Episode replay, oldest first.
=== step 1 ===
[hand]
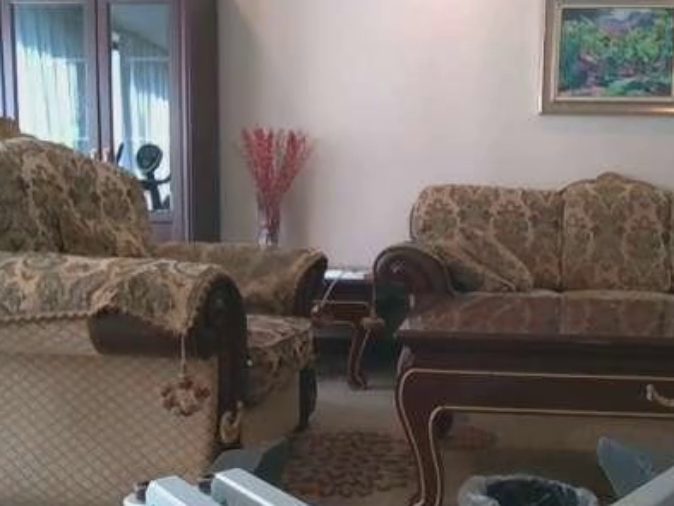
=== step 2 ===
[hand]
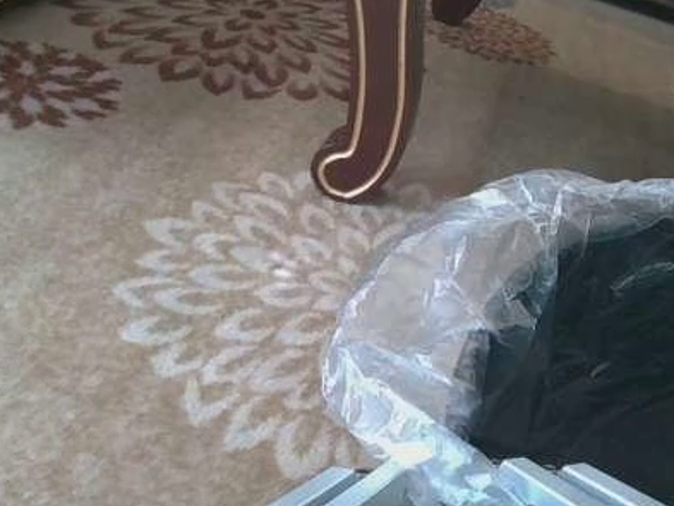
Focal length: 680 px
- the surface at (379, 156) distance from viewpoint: 0.73 metres
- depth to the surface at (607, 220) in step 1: 3.25 metres
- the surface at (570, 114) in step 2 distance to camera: 1.10 metres
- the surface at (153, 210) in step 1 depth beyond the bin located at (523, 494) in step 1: 2.29 metres
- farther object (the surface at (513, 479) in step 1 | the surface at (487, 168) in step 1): the surface at (487, 168) in step 1
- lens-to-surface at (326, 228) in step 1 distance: 3.84 metres
